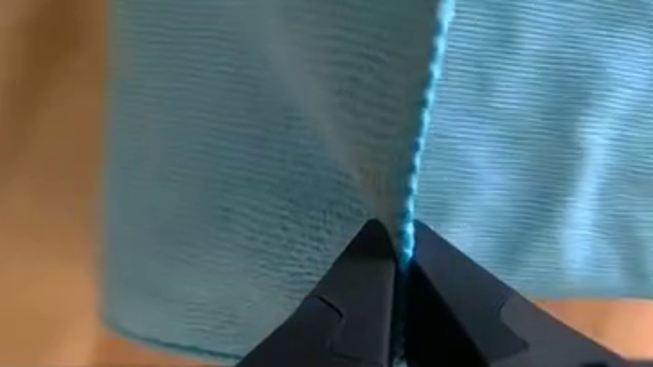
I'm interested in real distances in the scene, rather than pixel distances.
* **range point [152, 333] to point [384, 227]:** 11.9 centimeters
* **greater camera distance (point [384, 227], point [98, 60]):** point [98, 60]
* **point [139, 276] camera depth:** 18.8 centimeters
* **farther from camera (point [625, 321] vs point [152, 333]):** point [625, 321]
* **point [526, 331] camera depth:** 6.5 centimeters
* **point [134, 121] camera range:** 17.8 centimeters
